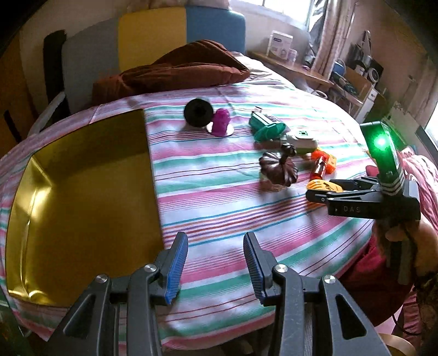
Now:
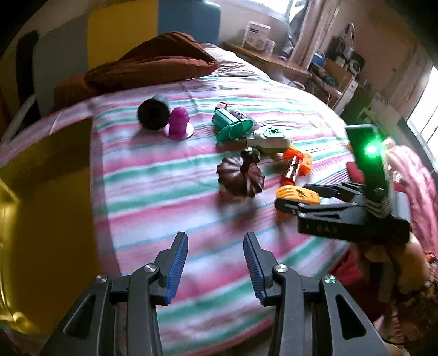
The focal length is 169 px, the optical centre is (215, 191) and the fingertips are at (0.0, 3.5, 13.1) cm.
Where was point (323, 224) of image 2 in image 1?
[348, 204]
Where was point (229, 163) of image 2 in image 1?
[269, 156]
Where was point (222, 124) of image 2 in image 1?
[259, 125]
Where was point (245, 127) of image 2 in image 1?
[278, 129]
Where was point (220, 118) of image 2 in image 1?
[257, 120]
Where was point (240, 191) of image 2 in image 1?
[279, 179]
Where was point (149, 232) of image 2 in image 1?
[199, 211]
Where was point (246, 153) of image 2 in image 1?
[284, 147]
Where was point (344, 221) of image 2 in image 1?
[365, 201]
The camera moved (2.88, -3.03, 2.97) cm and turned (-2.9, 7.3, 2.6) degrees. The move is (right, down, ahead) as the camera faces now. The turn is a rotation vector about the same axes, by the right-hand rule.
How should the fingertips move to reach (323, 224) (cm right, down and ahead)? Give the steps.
Match in image 1: (348, 204)
Lens distortion: too large to triangulate
Estimated depth ≈ 12.9 cm
Right of the camera ≈ 9.9 cm
Down from the camera ≈ 3.0 cm
From the fingertips = (right, down, depth) - fingertips = (9.9, 3.0, 12.9) - (0.0, 3.5, 13.1) = (9.9, -0.5, -0.2) cm
Between the fingers? no
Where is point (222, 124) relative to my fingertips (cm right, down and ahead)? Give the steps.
Match in image 1: (259, 125)
Lens distortion: too large to triangulate
Estimated depth ≈ 28.3 cm
Right of the camera ≈ 1.2 cm
Down from the camera ≈ -11.8 cm
From the fingertips = (right, down, depth) - fingertips = (1.2, -11.8, 28.3) - (0.0, 3.5, 13.1) = (1.2, -15.3, 15.2) cm
Between the fingers? no
